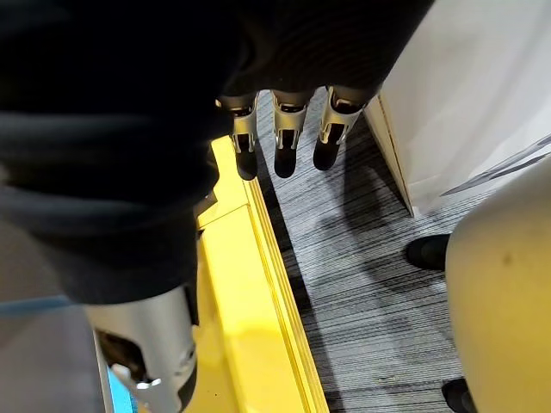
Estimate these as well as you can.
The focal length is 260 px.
Input: Taking depth into account, what's the distance between the spot at (126, 332) and the grey floor seen at (362, 259)? Reply in plain English.
Output: Close to 571 millimeters.
Input: How far away does the grey floor seen at (362, 259) sit from the point where this was shot? Reply in plain English.
Output: Looks like 576 millimeters.
Input: How far into the scene is the spot at (193, 223), counting from the camera? Reply in plain English.
Output: Estimated at 65 millimeters.
